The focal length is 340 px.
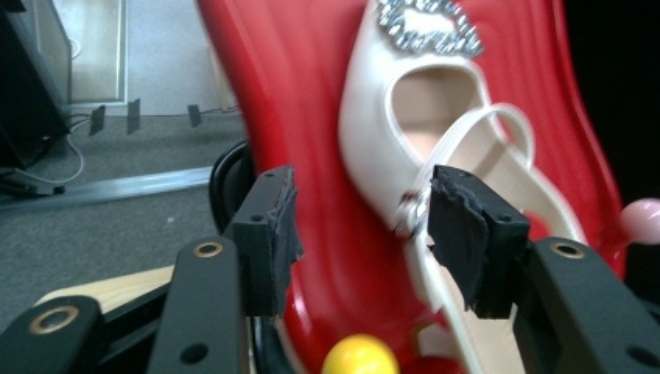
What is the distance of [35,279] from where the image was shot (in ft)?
3.316

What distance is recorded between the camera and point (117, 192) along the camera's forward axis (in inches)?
48.65

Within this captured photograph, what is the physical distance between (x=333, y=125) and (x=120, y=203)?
4.198ft

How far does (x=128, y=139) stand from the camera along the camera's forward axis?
4.579 ft

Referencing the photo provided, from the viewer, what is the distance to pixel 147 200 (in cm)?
124.7

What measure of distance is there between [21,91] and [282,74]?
132.8 cm

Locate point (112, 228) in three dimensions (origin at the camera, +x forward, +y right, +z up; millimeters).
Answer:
(1159, -750, -141)

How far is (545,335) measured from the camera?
68 mm

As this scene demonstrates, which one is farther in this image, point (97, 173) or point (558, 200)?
point (97, 173)

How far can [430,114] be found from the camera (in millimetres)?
222

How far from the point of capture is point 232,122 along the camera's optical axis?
1597 mm

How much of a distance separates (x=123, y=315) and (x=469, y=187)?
8.6cm

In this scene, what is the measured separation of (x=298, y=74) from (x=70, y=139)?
1533mm

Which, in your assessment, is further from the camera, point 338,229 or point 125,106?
point 125,106

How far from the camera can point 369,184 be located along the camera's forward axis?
18.3cm

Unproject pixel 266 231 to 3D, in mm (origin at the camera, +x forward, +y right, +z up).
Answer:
(76, -14, -10)

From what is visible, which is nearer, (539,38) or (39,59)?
(539,38)

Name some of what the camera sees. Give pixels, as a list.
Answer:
- sandal (374, 141)
